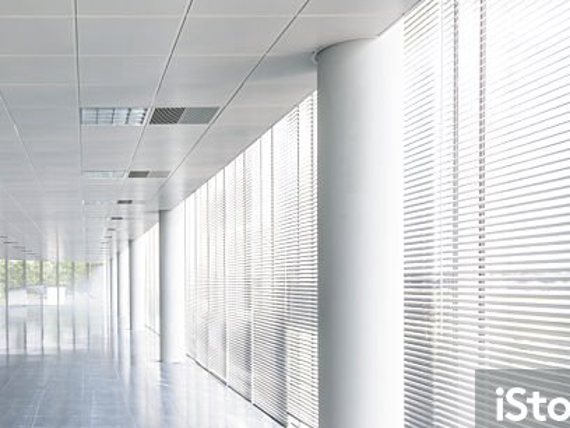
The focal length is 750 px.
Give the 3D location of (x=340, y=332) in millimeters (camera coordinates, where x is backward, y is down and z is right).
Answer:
(-5252, 841, 398)

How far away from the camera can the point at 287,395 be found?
30.8 ft

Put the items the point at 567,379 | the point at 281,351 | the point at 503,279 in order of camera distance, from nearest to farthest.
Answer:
the point at 567,379 < the point at 503,279 < the point at 281,351

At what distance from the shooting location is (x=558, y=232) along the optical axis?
12.4 feet

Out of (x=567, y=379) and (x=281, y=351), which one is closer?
(x=567, y=379)

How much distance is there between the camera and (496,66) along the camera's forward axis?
4564mm

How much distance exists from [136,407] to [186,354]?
7.20m

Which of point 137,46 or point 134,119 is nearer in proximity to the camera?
point 137,46

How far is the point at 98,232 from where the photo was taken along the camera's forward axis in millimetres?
24125

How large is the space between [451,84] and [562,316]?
2035 mm

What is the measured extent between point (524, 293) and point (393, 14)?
6.62 feet

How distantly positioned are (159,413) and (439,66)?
688cm

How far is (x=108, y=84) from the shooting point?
6759mm

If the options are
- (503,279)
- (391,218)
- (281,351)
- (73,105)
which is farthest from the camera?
(281,351)

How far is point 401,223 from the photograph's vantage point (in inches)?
207

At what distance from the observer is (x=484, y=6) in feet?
15.5

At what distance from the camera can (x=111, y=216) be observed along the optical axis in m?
18.5

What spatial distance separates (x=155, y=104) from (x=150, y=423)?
431cm

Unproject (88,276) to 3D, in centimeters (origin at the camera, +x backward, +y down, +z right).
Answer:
(-5945, 496, -1515)

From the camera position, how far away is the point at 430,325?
210 inches

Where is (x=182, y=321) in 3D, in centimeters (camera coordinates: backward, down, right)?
(-1694, 243, -228)

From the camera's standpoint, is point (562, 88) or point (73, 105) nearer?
point (562, 88)

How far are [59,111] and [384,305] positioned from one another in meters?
4.25
